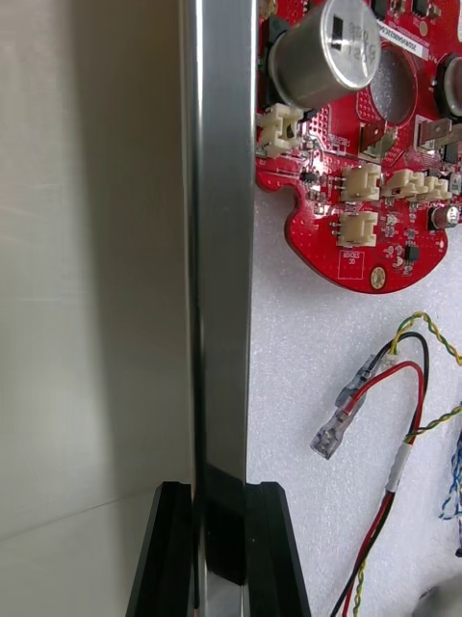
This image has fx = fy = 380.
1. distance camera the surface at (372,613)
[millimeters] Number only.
278
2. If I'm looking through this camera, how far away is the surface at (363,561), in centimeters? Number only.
25.0
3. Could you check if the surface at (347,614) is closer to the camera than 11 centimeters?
No.
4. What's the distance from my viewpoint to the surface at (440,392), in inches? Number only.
9.7
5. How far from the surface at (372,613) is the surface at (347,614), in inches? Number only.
1.5
